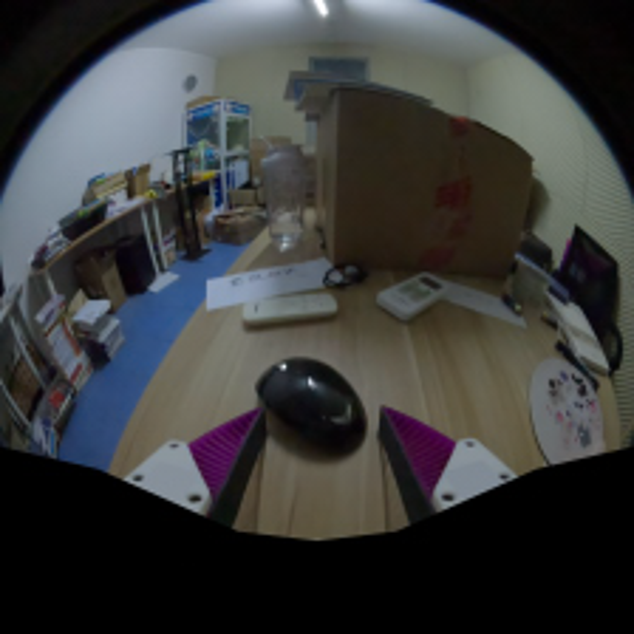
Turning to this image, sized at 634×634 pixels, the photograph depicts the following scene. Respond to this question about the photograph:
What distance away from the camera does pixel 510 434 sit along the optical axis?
0.168 m

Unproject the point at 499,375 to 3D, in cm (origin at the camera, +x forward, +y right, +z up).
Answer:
(23.3, 22.1, -7.1)

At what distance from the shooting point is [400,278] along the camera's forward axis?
1.342 ft

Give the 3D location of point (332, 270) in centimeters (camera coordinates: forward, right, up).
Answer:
(40.4, 2.5, 7.6)

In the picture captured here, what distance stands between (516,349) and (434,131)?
1.152ft

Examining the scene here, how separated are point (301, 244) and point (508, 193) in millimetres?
455

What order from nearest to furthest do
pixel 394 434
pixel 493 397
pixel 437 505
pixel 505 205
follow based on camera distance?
pixel 437 505, pixel 394 434, pixel 493 397, pixel 505 205

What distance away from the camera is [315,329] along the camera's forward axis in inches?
11.83

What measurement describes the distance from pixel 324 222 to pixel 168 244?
2.278 meters

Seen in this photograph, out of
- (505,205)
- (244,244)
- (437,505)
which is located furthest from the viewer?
(244,244)

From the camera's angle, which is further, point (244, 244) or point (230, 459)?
point (244, 244)

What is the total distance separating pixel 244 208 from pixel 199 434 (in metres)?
2.909

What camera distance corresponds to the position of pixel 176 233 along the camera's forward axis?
231.9cm

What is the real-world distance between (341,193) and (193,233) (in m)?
2.302

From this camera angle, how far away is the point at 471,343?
27.8 centimetres

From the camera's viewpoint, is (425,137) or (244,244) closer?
(425,137)

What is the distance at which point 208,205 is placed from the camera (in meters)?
2.514

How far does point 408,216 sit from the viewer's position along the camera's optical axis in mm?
366

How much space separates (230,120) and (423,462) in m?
3.726

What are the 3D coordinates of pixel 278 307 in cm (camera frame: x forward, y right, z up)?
(31.3, -4.9, 1.2)

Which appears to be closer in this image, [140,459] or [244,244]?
[140,459]

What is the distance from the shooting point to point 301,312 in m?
0.306

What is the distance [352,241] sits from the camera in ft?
1.313
